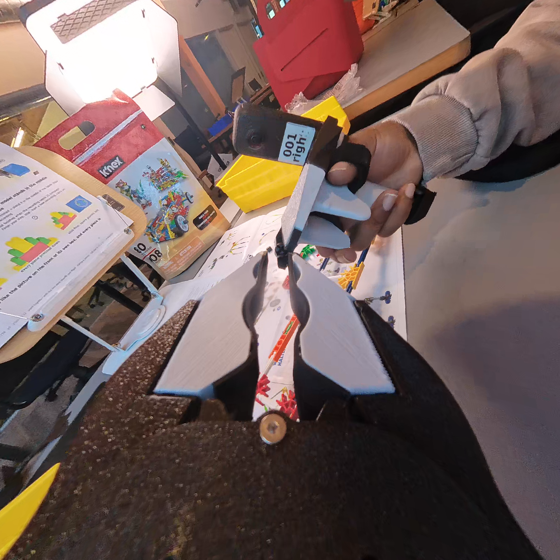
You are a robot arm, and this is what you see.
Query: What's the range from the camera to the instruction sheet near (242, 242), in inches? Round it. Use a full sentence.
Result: The instruction sheet near (242, 242) sits 21 in from the camera.
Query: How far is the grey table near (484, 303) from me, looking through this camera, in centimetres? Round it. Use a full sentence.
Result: From where the picture was taken, the grey table near (484, 303) is about 19 cm away.
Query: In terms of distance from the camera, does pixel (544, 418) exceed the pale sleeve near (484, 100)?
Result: Nope
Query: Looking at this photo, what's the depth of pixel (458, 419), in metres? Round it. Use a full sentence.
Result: The distance from the camera to pixel (458, 419) is 0.06 m.
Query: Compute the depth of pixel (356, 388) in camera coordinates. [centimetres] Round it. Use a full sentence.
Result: Seen from the camera, pixel (356, 388) lies at a depth of 6 cm.
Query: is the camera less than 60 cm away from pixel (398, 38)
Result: Nope
